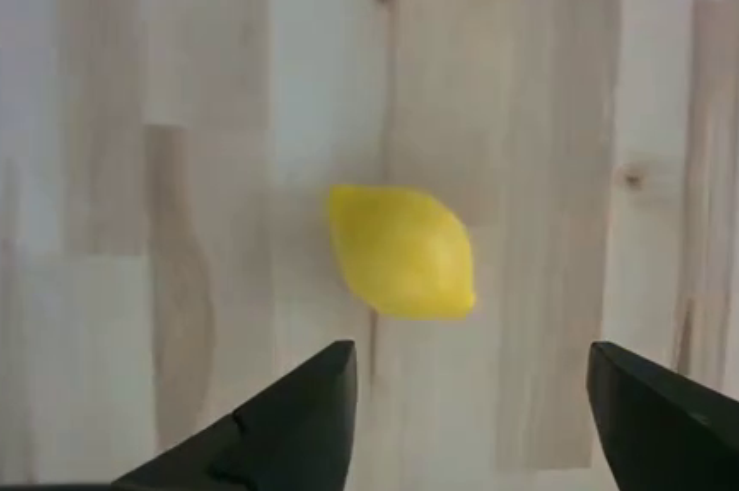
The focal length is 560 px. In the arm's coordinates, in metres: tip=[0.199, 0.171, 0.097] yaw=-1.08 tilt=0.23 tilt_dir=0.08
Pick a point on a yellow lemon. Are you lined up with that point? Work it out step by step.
Yellow lemon: at (398, 232)
Spot straight below the gripper: (445, 294)
Offset right in the picture ≈ -0.015 m
Offset up in the picture ≈ 0.021 m
Picture right, in the arm's axes = (cos(yaw), sin(yaw)) = (cos(-1.08), sin(-1.08)) = (0.471, -0.882)
Picture up, in the arm's axes = (-sin(yaw), cos(yaw)) = (0.882, 0.471)
Move = offset right × picture right + offset up × picture up = -0.015 × (0.471, -0.882) + 0.021 × (0.882, 0.471) = (0.011, 0.023) m
New position = tip + move = (0.199, 0.171) + (0.011, 0.023) = (0.210, 0.194) m
Length of the move = √(0.011² + 0.023²) = 0.025 m
Lined up (within 0.02 m)? 0.025 ≥ 0.02, so no
